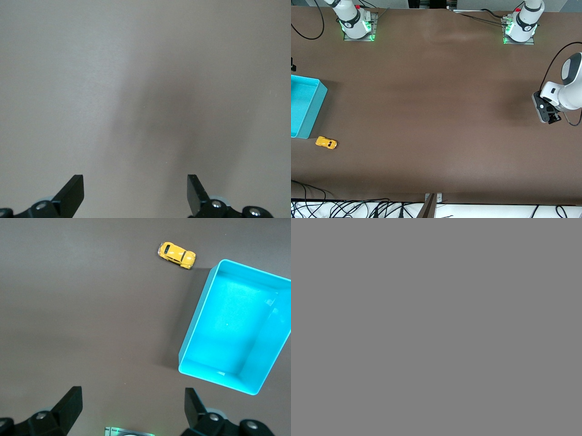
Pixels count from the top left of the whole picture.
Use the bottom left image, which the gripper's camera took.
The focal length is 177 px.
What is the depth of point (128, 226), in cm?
51.6
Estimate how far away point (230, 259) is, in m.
0.52
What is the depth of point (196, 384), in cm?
61.7
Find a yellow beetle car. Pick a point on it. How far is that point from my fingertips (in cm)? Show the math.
Where the fingertips would meet: pixel (135, 391), depth: about 16.4 cm
Yellow beetle car: pixel (176, 255), depth: about 50.2 cm
Ahead = object depth - fingertip depth = 50.2 - 16.4 = 33.8 cm
Right of the fingertips: about 9.7 cm
Down from the fingertips: about -26.7 cm
Straight-line distance = sqrt(ahead^2 + right^2 + down^2) = sqrt(33.8^2 + 9.7^2 + (-26.7)^2) = 44.2 cm
